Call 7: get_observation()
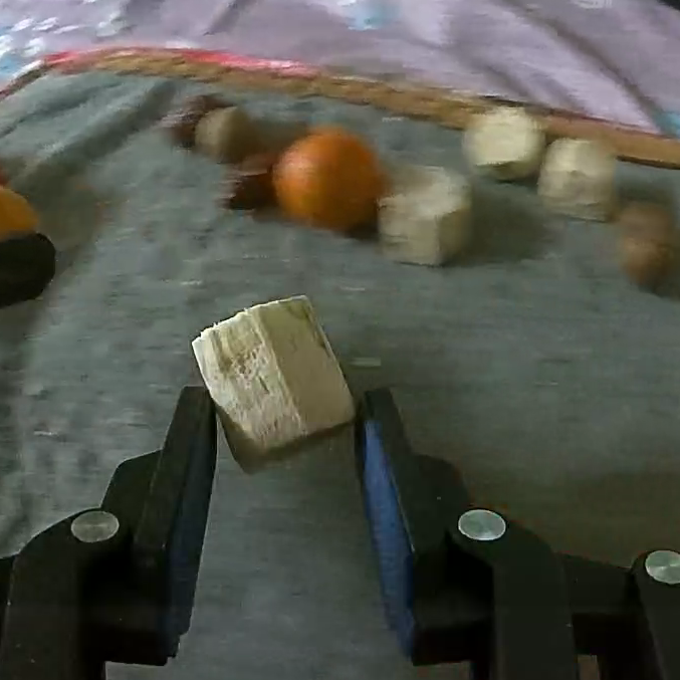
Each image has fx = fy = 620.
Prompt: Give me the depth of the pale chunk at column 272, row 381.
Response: Roughly 11.0 centimeters from the viewpoint.

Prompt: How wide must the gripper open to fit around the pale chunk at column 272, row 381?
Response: My estimate is 2.4 centimeters.

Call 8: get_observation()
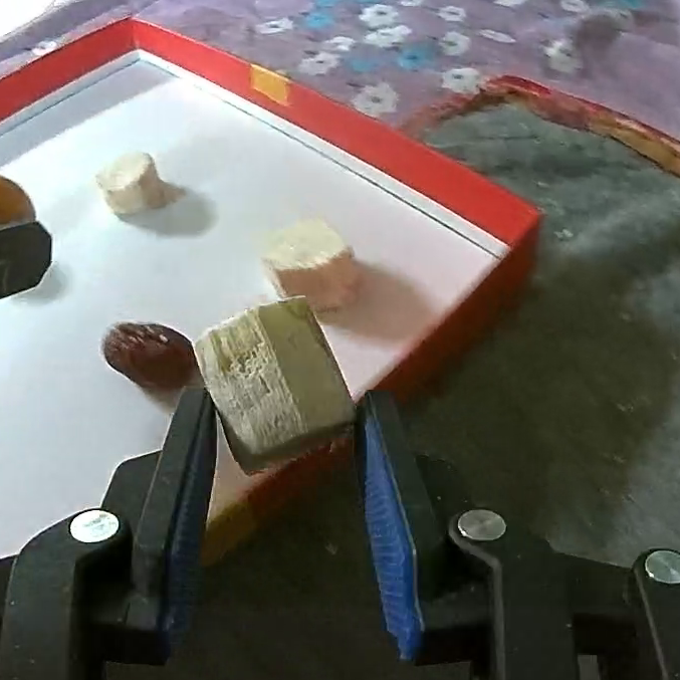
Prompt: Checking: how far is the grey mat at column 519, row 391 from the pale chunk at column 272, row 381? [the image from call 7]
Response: Somewhere around 8.5 centimeters.

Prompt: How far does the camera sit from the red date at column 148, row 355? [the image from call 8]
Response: The depth is 17.6 centimeters.

